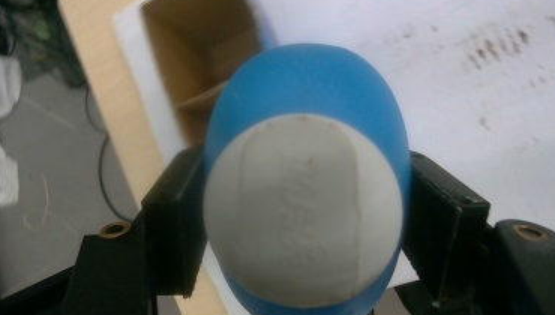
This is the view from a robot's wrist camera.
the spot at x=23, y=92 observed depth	131.8 centimeters
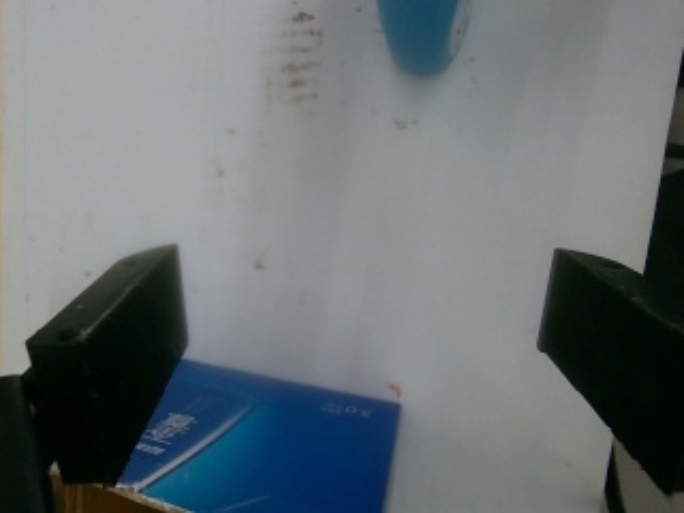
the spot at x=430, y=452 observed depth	33.9 centimeters
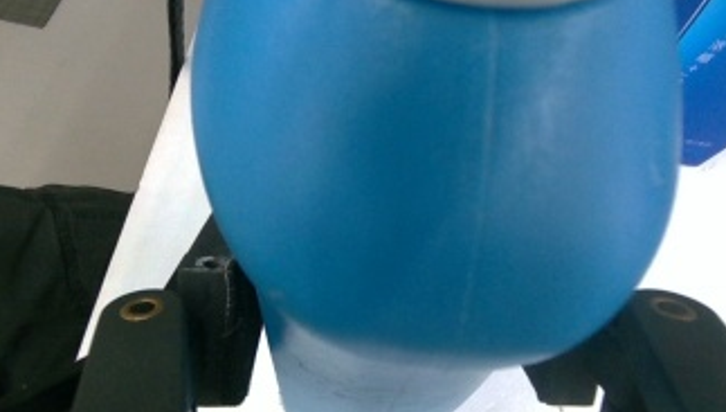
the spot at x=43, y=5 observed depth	121.1 centimeters
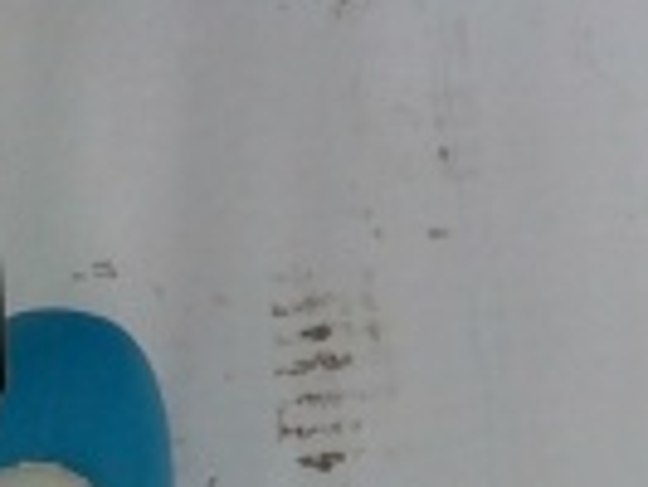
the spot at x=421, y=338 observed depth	39.9 centimeters
